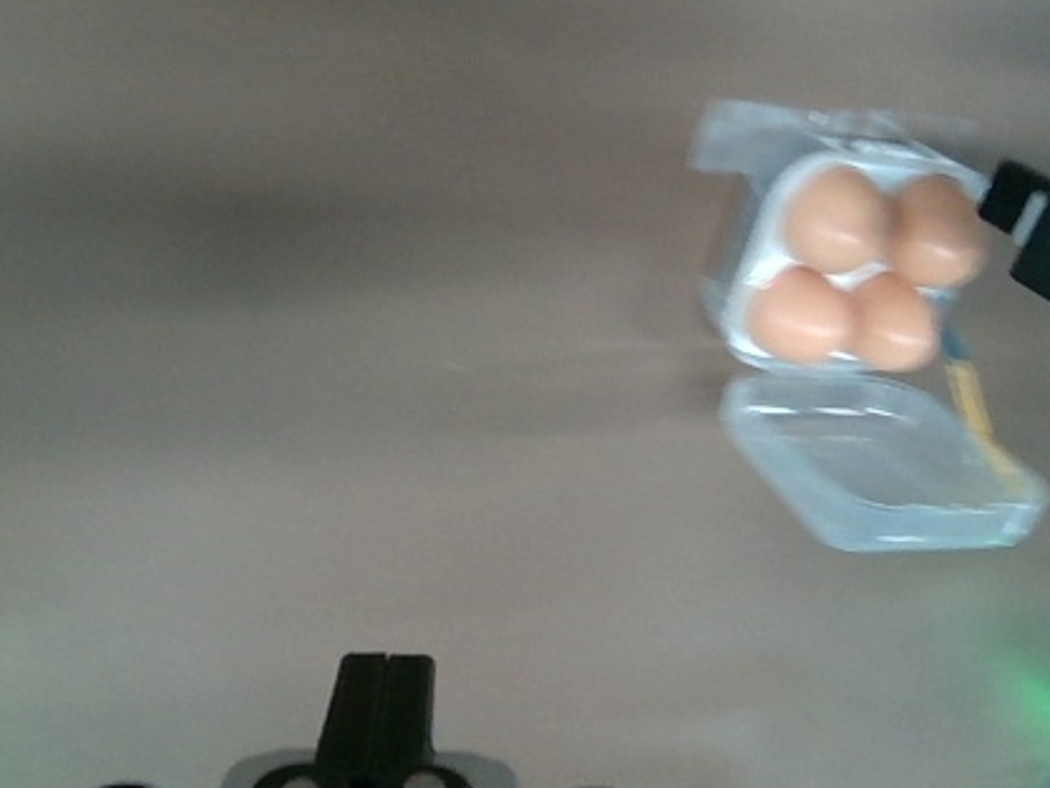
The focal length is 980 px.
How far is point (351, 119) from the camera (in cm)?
36.7
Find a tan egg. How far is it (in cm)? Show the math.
Pixel: (799, 318)
Edge pixels: (765, 284), (833, 352)
Size in pixels = sqrt((833 - 765)^2 + (352 - 284)^2) = 96 px
True size: about 4.0 cm
Depth = focal length * true size / size in pixels = 980 * 4.0 / 96 = 40.8 cm
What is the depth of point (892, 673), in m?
0.67
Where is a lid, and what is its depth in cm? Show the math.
Pixel: (872, 459)
Edge pixels: (750, 460), (1024, 467)
Size in pixels = sqrt((1024 - 750)^2 + (467 - 460)^2) = 274 px
True size: about 11.1 cm
Depth = focal length * true size / size in pixels = 980 * 11.1 / 274 = 39.7 cm
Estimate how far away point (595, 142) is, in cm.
39.4
